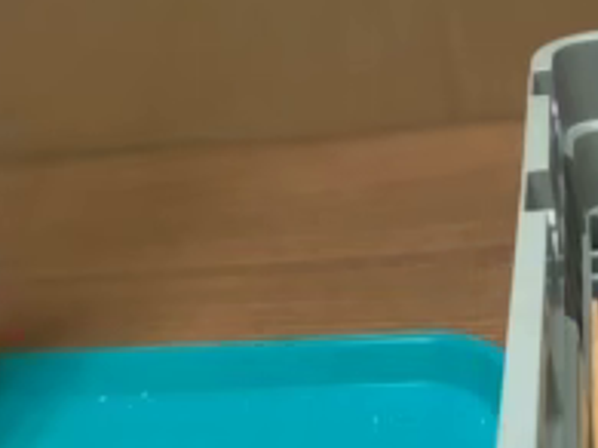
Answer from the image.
> How far back is the surface at <188, 118> relative to the surface at <338, 200>, as seen by the camera? Give it in inches. Just the number.
4.5
> Would you say the surface at <38, 385> or the surface at <124, 62> is farther from the camera?
surface at <124, 62>
> the surface at <75, 84> vs the surface at <102, 339>, which is further away
surface at <75, 84>
> Give me the direct distance from the surface at <124, 62> to the surface at <75, 84>. Give it in inches. Just the number.
1.7
> How much distance separates the camera from the surface at <458, 400>? Give it in inches. Just the number.
15.5
> How far is the surface at <188, 118> to the surface at <38, 385>? Give it in inches. Just the number.
10.6
> What's the spatial distance between the surface at <102, 339> and the surface at <338, 200>? Give it in inches. Just the number.
6.1
